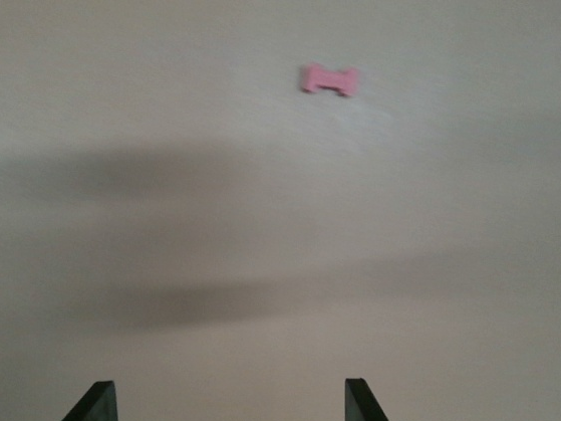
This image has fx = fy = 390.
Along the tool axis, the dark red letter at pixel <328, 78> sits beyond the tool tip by 10.5 cm.
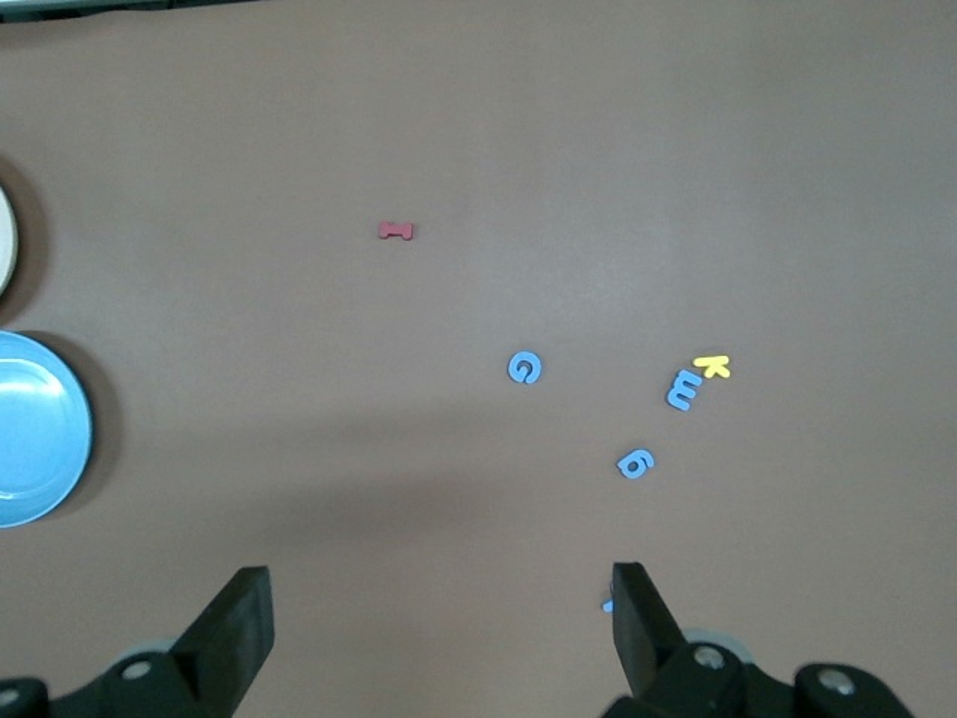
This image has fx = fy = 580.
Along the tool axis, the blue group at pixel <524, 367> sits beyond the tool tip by 41.7 cm.
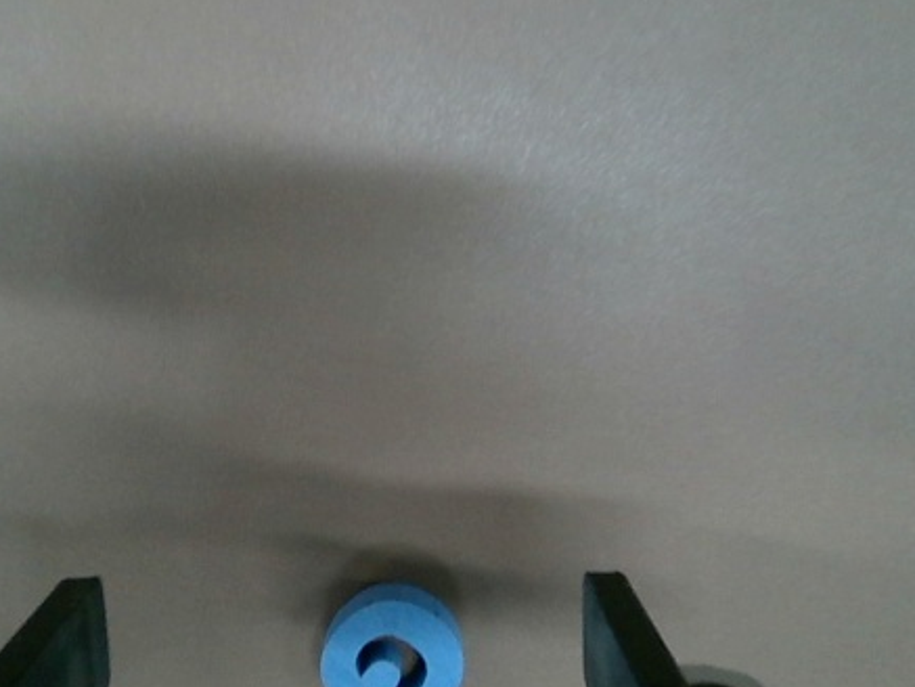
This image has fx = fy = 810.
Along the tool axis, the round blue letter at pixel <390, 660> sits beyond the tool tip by 1.6 cm.
